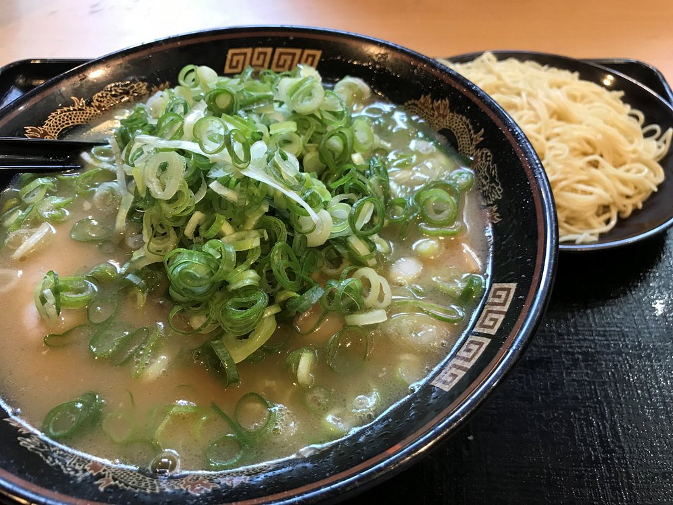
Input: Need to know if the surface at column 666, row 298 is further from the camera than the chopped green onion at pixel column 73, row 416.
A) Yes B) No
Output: A
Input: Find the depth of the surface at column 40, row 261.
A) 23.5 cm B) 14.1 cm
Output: A
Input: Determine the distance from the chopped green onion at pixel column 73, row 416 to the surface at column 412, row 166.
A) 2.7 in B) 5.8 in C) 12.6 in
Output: B
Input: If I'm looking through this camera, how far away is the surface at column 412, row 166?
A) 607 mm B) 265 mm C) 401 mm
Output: B
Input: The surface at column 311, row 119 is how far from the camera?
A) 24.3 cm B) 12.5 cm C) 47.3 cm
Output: A
